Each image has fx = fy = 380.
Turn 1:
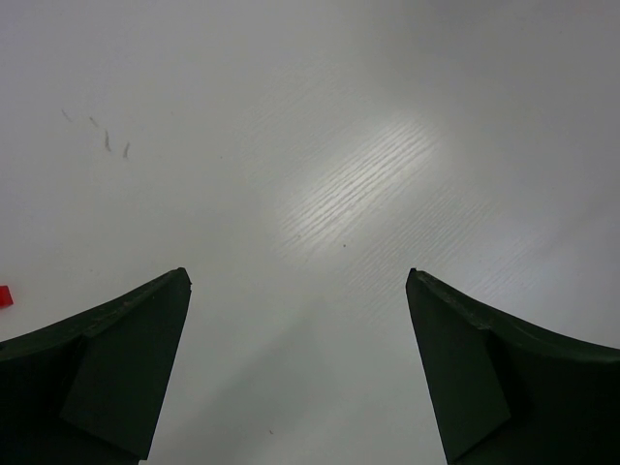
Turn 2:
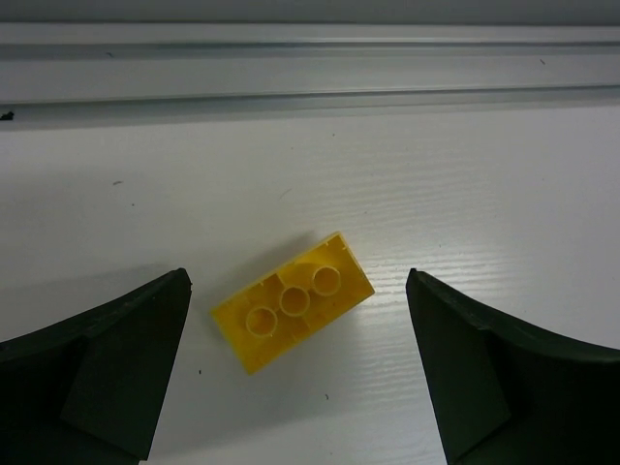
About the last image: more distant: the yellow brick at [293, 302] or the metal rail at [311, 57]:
the metal rail
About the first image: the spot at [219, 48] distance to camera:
13 inches
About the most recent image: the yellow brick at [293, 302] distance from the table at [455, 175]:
4 inches
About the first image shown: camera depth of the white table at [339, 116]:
13 inches
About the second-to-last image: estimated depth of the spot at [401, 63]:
14 inches
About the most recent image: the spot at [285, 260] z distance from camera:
7 inches
